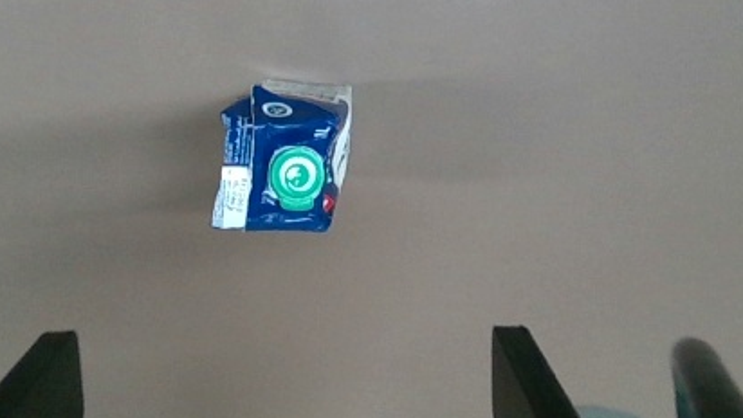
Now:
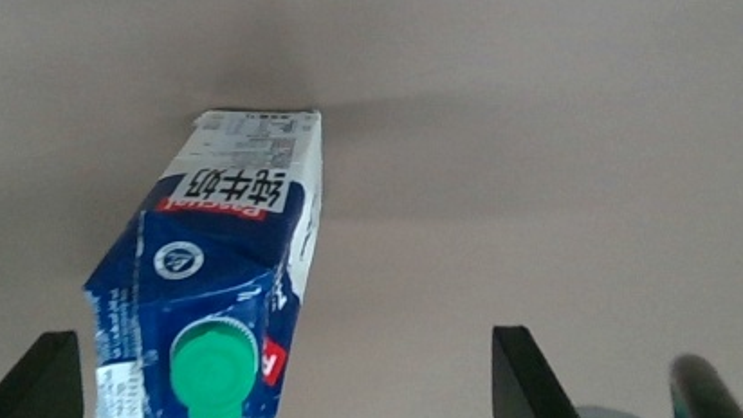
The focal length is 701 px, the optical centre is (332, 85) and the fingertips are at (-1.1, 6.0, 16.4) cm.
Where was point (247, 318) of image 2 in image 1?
[319, 148]
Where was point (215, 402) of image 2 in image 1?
[297, 194]
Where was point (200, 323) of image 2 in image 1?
[290, 147]
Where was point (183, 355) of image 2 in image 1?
[278, 163]
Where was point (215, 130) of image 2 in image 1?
[278, 85]
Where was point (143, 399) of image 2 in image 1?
[249, 192]
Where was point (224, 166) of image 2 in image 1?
[292, 90]
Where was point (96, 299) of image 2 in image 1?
[228, 119]
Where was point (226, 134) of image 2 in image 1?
[287, 85]
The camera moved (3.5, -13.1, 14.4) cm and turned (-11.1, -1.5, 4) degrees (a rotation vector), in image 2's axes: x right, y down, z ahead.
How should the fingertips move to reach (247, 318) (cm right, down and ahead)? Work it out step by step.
Same point in image 1: (319, 148)
Lens distortion: small
Without the rotation = (319, 148) rotated by (11.1, 1.5, -4) degrees = (337, 12)
Shift in y = 12 - 318 = -306 px
Pixels from centre = 12 - 85 = -73 px
Depth = (focal length · move down - pixels from centre · move ahead) / shift = (701 · (-13.1) - (-73) · 14.4) / (-306) = (-9183.1 - (-1051.2)) / (-306) = -8131.9 / (-306) = 26.6 cm
Right of the camera = (x - centre x) · depth / focal length = (247 - 332) · 26.6 / 701 = -3.2 cm
Down from the camera = (y - centre y) · depth / focal length = (318 - 85) · 26.6 / 701 = 8.8 cm
From the fingertips = (right, down, depth) - fingertips = (-3.2, 8.8, 26.6) - (-1.1, 6.0, 16.4) = (-2.1, 2.8, 10.2) cm
If I closed now, would that point be between the fingertips? no
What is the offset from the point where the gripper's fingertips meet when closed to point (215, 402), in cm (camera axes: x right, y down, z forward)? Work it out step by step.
Same point in image 1: (297, 194)
Lens distortion: small
Without the rotation = (297, 194) rotated by (11.1, 1.5, -4) degrees = (319, 59)
Shift in y = 59 - 402 = -343 px
Pixels from centre = 59 - 85 = -26 px
Depth = (focal length · move down - pixels from centre · move ahead) / shift = (701 · (-13.1) - (-26) · 14.4) / (-343) = (-9183.1 - (-374.4)) / (-343) = -8808.7 / (-343) = 25.7 cm
Right of the camera = (x - centre x) · depth / focal length = (215 - 332) · 25.7 / 701 = -4.3 cm
Down from the camera = (y - centre y) · depth / focal length = (402 - 85) · 25.7 / 701 = 11.6 cm
From the fingertips = (right, down, depth) - fingertips = (-4.3, 11.6, 25.7) - (-1.1, 6.0, 16.4) = (-3.2, 5.6, 9.3) cm
If I closed now, would that point be between the fingertips? no
